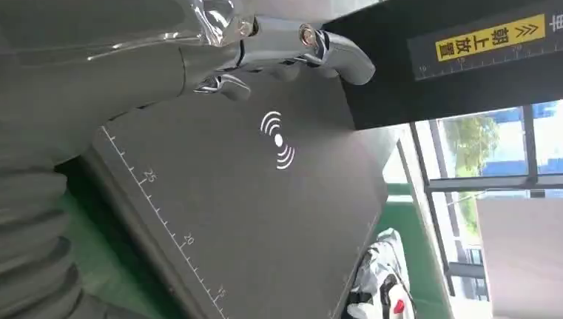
Question: Work out how far the surface at (500,2) is from the camera's viewpoint.
A) 283 millimeters
B) 175 millimeters
C) 457 millimeters
D) 108 millimeters
Answer: A) 283 millimeters

Question: How much farther than the surface at (550,24) is the surface at (422,86) from the camera?
A) 88 millimeters
B) 58 millimeters
C) 38 millimeters
D) 25 millimeters
Answer: A) 88 millimeters

Question: Going by depth from the camera, is the surface at (493,12) the nearer one relative to the surface at (73,195)?
A) Yes
B) No
Answer: B) No

Question: How far are the surface at (535,99) and the surface at (500,2) from each other?
A) 31 millimeters
B) 102 millimeters
C) 56 millimeters
Answer: B) 102 millimeters

Question: The surface at (422,86) and the surface at (73,195): distance?
A) 347 millimeters
B) 513 millimeters
Answer: A) 347 millimeters

Question: the surface at (535,99) further from lens than the surface at (418,98)
A) No
B) Yes
Answer: A) No

Question: What's the length of the vector from the surface at (493,12) to the surface at (418,98)?
A) 155 millimeters
B) 111 millimeters
Answer: B) 111 millimeters

